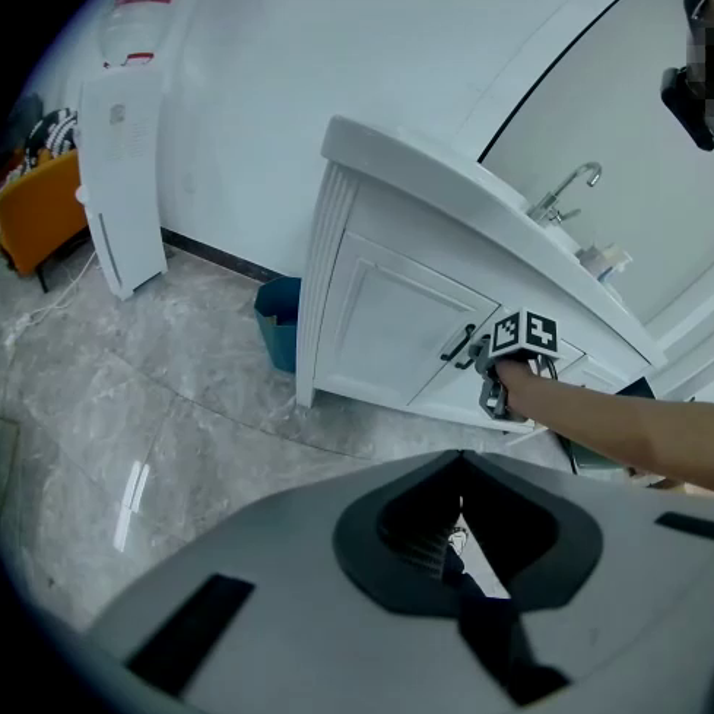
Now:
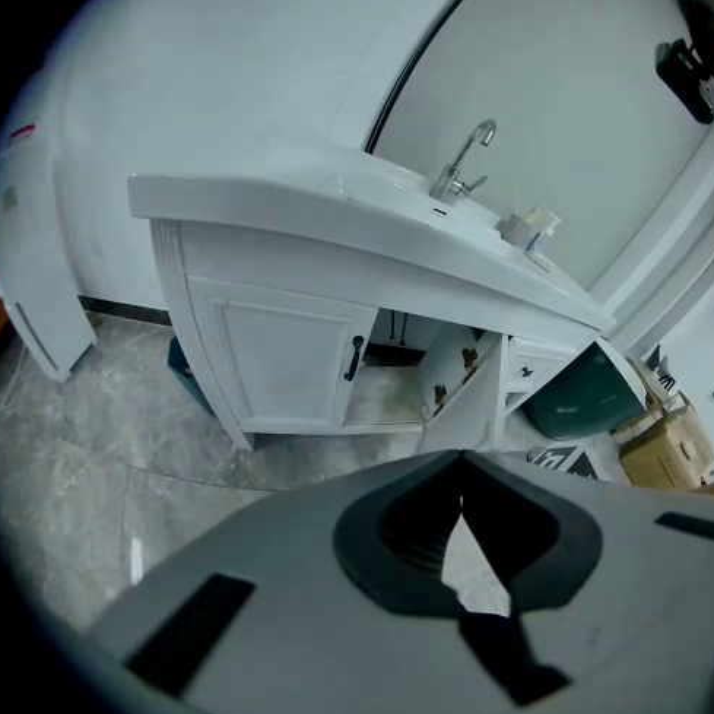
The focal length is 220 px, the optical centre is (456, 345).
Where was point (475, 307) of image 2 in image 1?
[565, 320]
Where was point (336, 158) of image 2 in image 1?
[460, 162]
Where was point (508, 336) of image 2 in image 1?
[583, 353]
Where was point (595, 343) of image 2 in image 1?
[643, 378]
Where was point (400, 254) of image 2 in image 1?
[541, 268]
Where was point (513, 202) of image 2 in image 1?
[594, 236]
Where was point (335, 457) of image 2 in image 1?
[384, 431]
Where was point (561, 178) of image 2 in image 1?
[637, 219]
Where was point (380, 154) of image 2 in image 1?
[488, 168]
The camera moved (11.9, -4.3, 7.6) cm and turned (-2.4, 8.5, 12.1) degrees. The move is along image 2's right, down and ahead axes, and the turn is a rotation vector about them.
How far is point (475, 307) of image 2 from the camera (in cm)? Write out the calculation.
Match in image 1: (565, 320)
Lens distortion: too large to triangulate
Estimated depth ≈ 38.4 cm
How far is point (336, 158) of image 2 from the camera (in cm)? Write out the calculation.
Match in image 1: (460, 162)
Lens distortion: too large to triangulate
Estimated depth ≈ 43.0 cm
